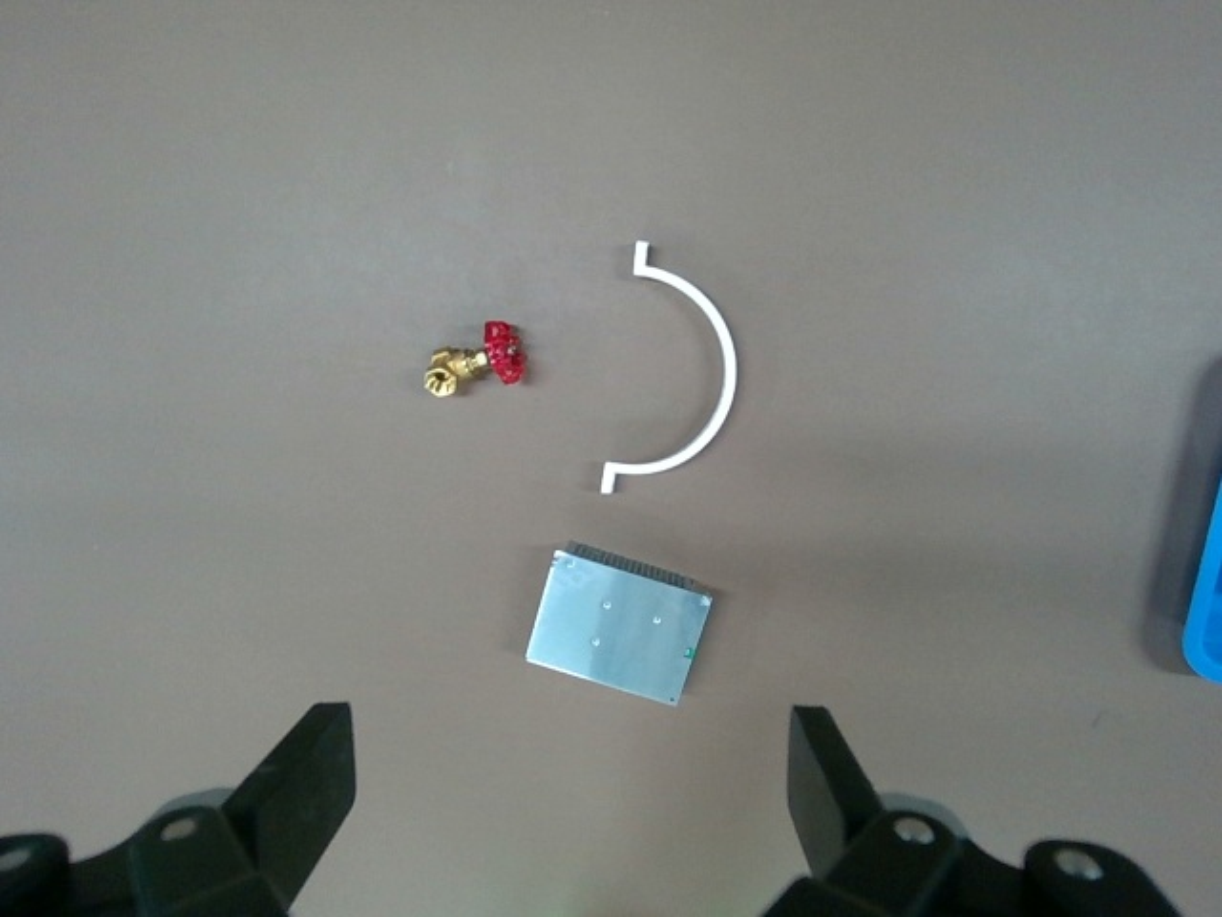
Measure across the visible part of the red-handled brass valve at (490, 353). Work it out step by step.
Physical size ≈ 7.5 cm
Opposite edges: (430, 366), (524, 347)
Size in pixels = sqrt((524 - 430)^2 + (366 - 347)^2) = 96 px
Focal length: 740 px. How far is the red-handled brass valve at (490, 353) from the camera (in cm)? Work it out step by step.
Depth = focal length * physical size / size in pixels = 740 * 7.5 / 96 = 57.8 cm
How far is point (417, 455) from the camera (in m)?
0.62
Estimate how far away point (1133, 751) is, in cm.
61.7
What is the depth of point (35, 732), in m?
0.69
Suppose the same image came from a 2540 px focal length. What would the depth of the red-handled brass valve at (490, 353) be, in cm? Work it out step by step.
Depth = focal length * physical size / size in pixels = 2540 * 7.5 / 96 = 198.4 cm
